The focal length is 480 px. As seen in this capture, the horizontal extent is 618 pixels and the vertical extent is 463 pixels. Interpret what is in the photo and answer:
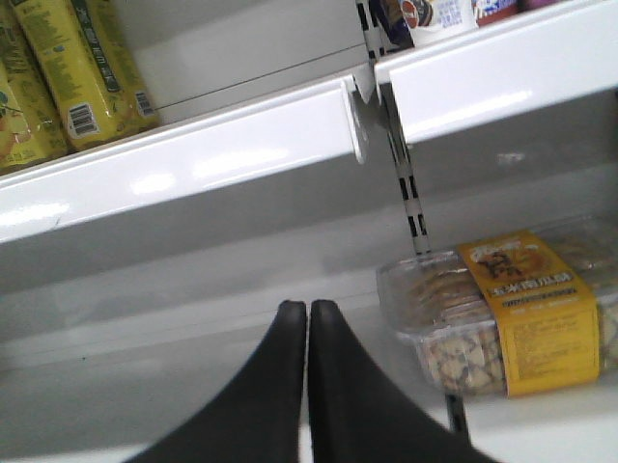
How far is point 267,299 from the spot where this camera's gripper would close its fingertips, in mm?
528

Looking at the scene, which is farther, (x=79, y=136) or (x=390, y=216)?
(x=390, y=216)

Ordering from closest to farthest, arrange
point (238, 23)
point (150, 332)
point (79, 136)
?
point (79, 136)
point (238, 23)
point (150, 332)

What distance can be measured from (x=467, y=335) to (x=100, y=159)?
0.960 ft

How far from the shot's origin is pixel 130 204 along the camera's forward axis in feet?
0.754

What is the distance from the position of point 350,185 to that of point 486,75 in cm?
40.6

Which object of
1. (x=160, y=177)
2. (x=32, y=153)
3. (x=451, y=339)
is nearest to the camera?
(x=160, y=177)

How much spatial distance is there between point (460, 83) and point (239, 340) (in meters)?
0.530

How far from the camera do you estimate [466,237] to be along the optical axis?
0.567 meters

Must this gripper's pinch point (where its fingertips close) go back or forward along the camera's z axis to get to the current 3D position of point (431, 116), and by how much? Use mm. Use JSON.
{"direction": "forward", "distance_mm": 51}

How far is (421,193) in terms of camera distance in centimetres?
56.0

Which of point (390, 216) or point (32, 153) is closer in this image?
point (32, 153)

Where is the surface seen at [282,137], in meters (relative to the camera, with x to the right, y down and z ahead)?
(-0.011, -0.035, 0.209)

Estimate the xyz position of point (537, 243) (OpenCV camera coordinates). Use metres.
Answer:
(0.213, 0.025, 0.447)

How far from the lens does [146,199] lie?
0.747ft

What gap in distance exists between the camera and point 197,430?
65 millimetres

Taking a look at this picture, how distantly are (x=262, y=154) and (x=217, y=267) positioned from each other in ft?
1.465

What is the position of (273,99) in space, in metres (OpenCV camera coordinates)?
(-0.016, -0.053, 0.216)

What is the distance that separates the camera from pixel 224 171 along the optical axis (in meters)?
0.217

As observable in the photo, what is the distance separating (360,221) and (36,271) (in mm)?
473

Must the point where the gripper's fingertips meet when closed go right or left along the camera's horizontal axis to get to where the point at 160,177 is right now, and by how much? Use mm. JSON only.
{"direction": "left", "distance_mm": 70}

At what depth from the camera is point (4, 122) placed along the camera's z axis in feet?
1.344

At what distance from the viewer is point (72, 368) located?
0.699m

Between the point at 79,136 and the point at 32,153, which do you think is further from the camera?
the point at 79,136

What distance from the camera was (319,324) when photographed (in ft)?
0.333

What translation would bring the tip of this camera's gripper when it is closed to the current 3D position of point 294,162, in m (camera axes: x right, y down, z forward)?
(-0.006, -0.054, 0.088)

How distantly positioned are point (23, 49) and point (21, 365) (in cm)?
53.3
